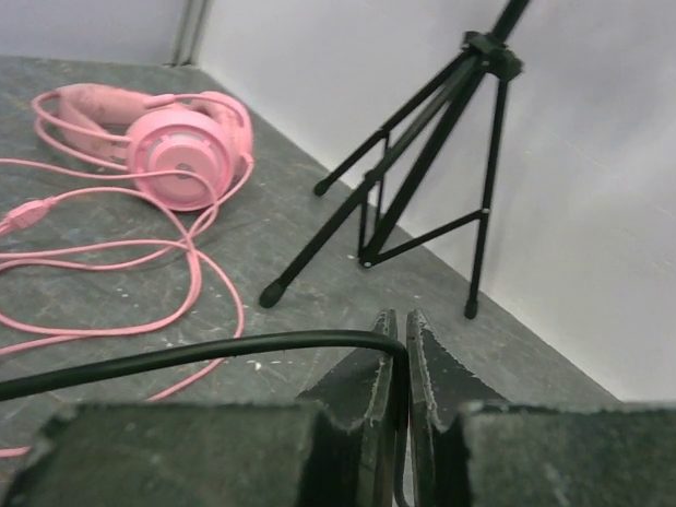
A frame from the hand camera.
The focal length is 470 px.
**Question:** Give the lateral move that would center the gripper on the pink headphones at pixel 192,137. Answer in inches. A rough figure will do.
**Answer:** 8 inches left

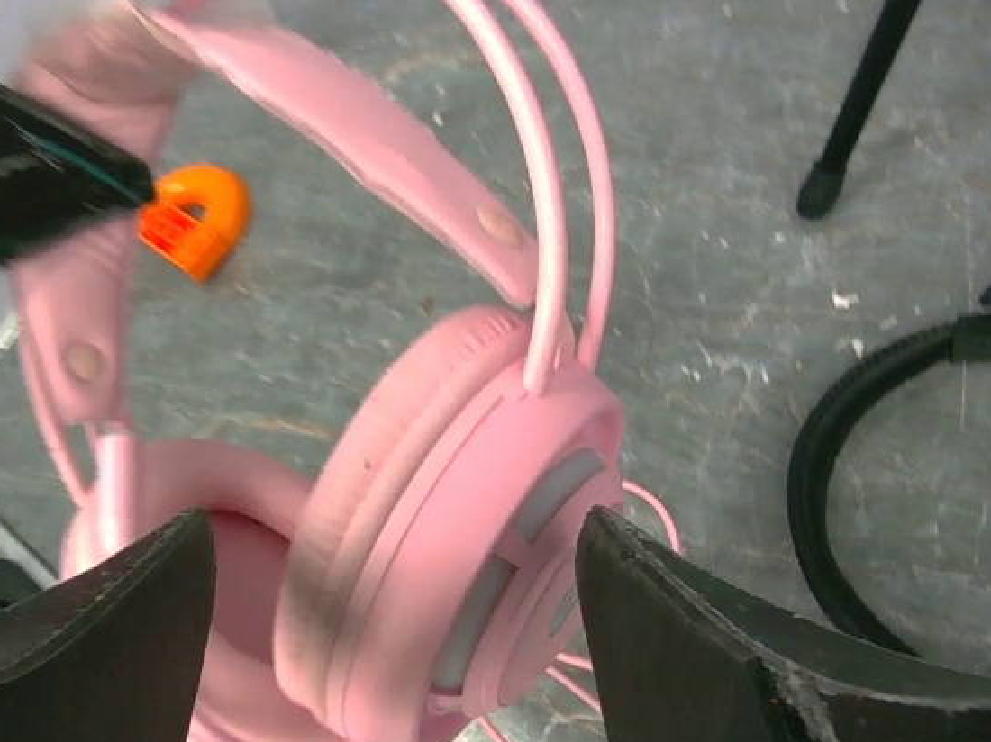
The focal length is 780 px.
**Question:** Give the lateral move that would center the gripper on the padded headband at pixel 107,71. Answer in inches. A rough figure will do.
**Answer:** 3 inches left

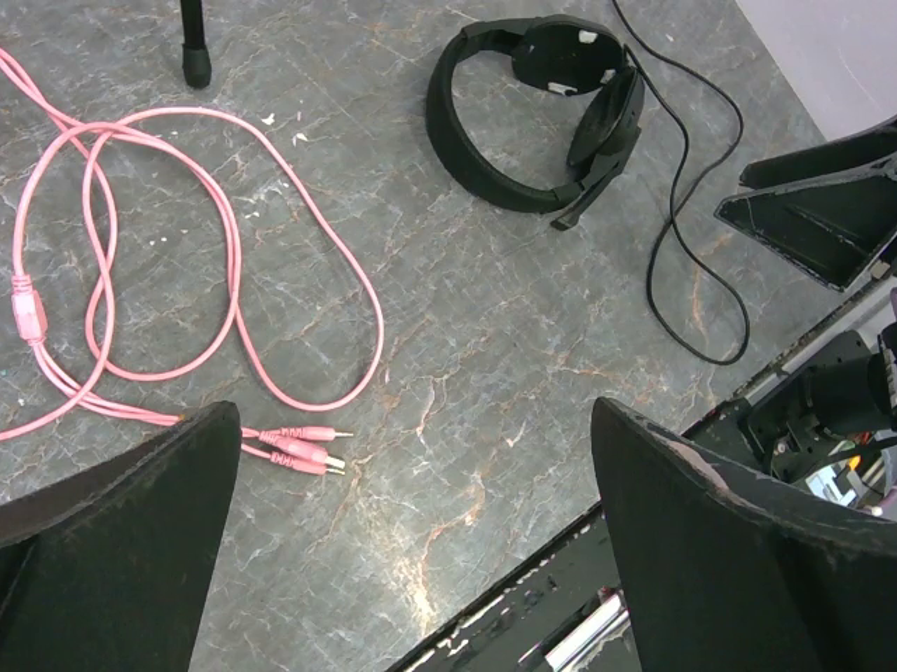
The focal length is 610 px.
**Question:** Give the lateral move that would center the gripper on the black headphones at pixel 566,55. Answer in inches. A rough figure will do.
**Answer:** 5 inches right

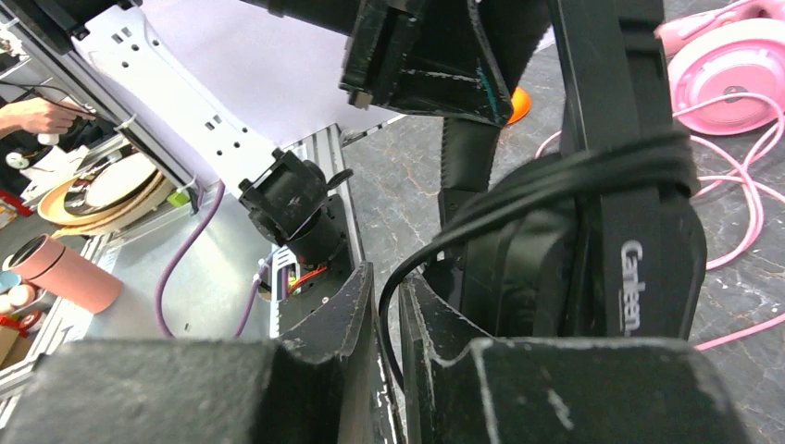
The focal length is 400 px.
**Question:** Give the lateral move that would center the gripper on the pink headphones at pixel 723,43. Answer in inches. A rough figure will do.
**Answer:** 12 inches right

